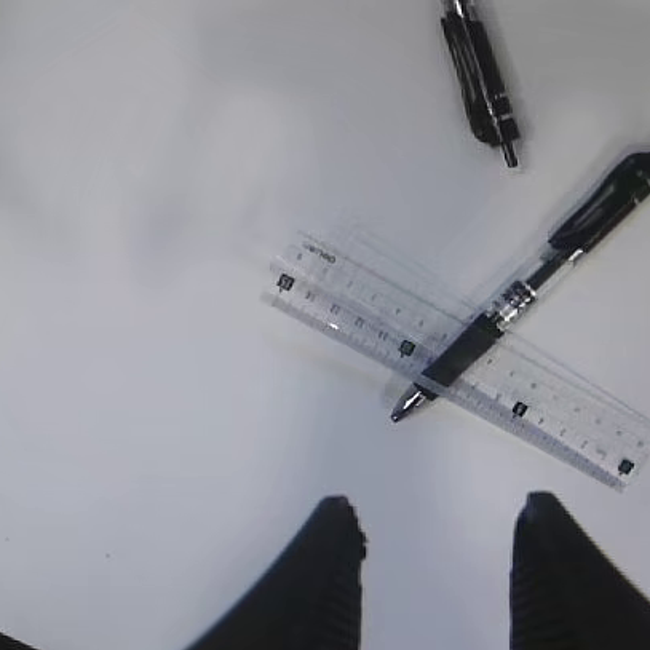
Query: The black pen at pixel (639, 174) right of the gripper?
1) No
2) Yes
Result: 2
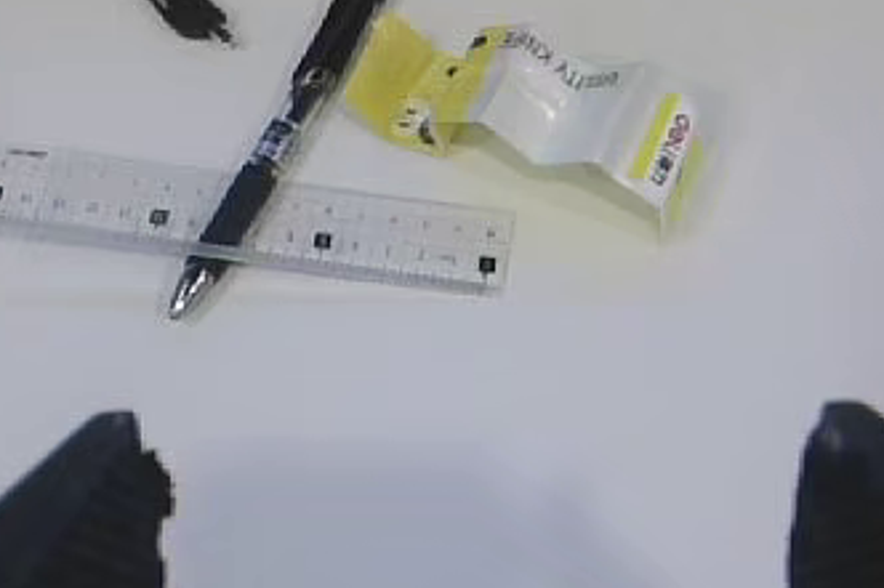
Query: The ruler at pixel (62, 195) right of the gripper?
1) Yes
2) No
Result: 2
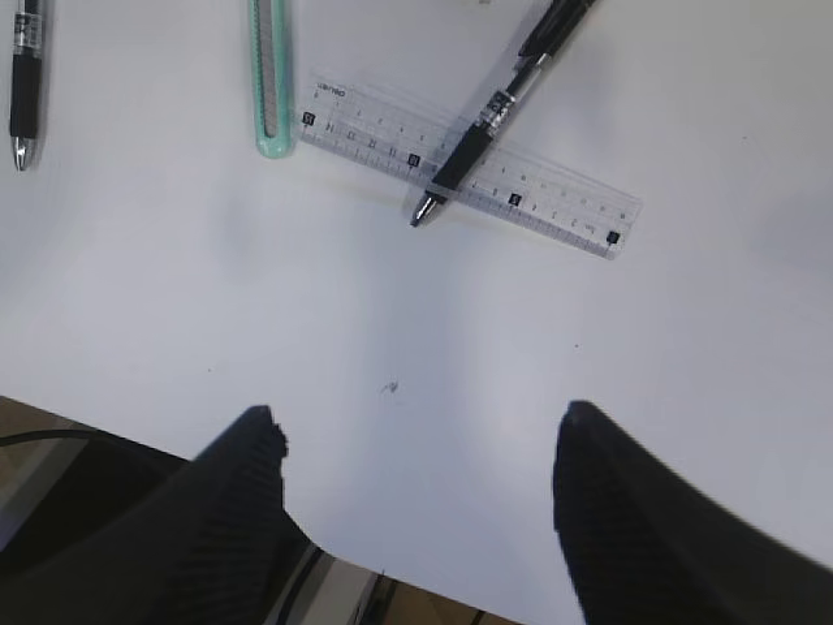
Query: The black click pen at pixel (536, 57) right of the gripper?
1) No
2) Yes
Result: 2
